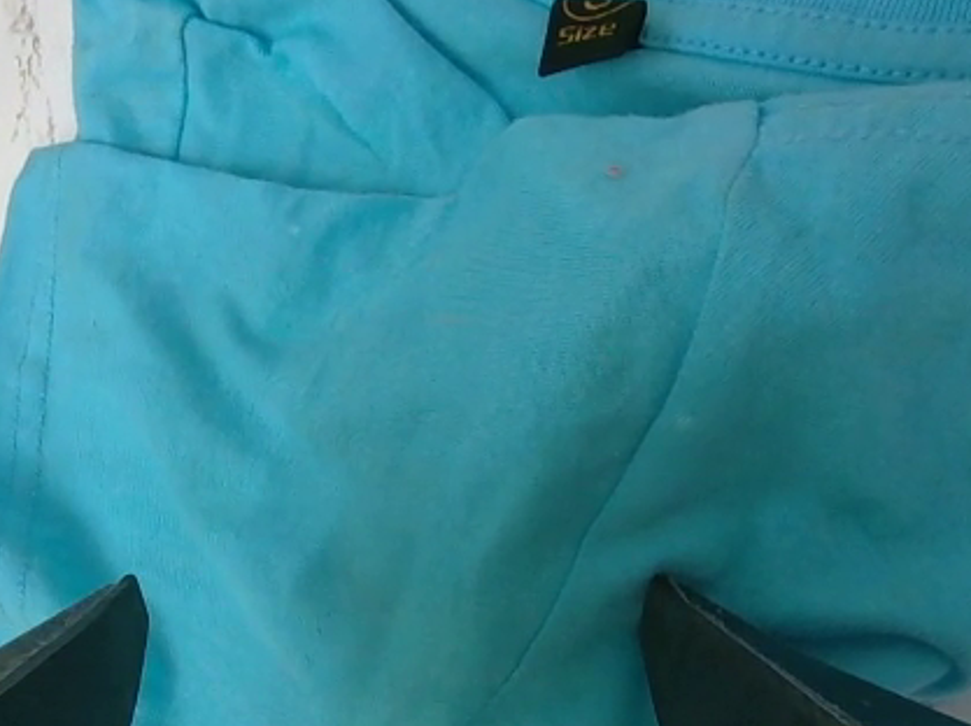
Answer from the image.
- the teal cloth at pixel [394, 343] forward separation from fingertips along the gripper's pointing direction: 4 cm
